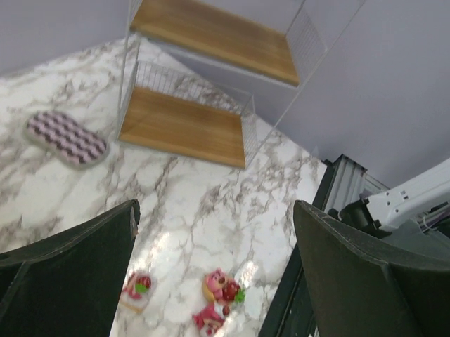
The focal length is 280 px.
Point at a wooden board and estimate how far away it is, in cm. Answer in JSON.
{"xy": [162, 122], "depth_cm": 64.5}
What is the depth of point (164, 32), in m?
0.429
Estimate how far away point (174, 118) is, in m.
0.668
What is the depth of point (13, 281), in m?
0.063
